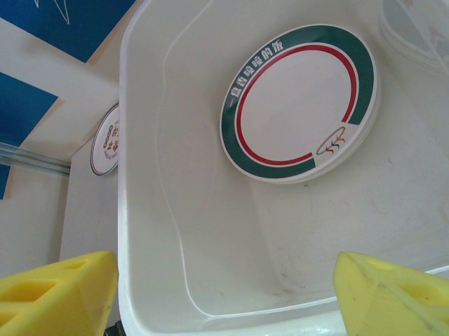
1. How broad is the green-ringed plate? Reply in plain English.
My estimate is 17.5 centimeters.
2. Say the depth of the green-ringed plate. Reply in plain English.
Maybe 30.4 centimeters.
